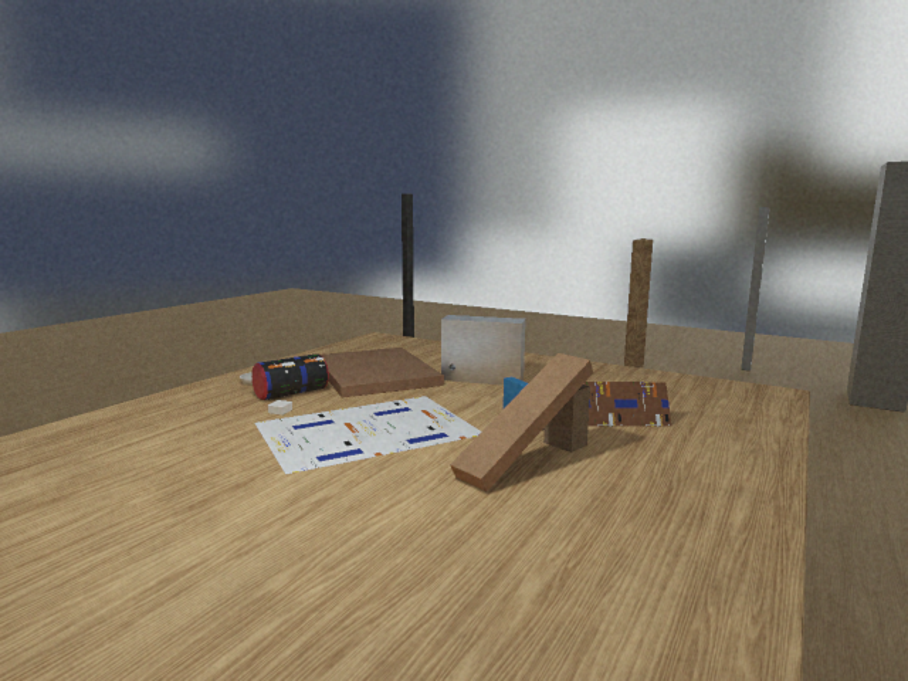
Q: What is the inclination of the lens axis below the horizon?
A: 13 degrees
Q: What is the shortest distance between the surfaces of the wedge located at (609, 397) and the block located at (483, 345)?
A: 18.9 centimeters
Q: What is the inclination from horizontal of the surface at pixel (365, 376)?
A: 1 degree
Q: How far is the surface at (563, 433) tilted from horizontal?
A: 90 degrees
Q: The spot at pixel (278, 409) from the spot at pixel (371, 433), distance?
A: 17.9 centimeters
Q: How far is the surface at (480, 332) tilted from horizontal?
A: 90 degrees
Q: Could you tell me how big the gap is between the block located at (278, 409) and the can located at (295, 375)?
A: 3.3 centimeters
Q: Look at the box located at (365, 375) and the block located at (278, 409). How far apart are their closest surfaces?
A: 9.7 centimeters
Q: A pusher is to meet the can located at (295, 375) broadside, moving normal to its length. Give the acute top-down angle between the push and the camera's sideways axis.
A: 52 degrees
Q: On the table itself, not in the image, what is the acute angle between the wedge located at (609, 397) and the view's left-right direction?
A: 0 degrees
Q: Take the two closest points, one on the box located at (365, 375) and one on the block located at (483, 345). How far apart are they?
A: 0.9 centimeters
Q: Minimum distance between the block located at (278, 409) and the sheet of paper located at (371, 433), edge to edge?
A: 1.5 centimeters
